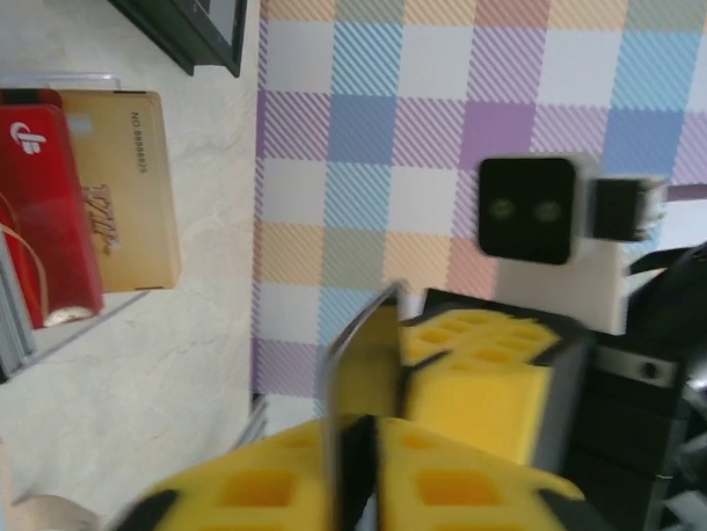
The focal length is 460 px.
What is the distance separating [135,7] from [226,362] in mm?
361

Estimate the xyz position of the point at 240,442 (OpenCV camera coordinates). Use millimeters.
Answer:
(-149, 233, 596)

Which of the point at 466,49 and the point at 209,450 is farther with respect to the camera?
the point at 466,49

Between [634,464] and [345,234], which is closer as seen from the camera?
[634,464]

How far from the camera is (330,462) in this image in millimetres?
66

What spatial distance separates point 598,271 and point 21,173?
209 mm

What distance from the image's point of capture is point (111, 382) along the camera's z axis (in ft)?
1.008

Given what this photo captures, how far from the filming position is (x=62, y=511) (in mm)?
242

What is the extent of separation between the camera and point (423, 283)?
2.093 feet

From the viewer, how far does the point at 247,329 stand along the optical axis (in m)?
0.580

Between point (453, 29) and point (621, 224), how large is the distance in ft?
1.643

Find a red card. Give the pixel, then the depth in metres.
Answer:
(29, 211), 0.166 metres

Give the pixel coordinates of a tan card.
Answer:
(125, 188)

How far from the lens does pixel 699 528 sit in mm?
210

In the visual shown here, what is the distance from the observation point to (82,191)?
191 millimetres

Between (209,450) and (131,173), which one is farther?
(209,450)

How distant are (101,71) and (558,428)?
30.1 cm

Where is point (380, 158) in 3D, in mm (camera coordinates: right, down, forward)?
(37, -143, 611)

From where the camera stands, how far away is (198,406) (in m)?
0.454
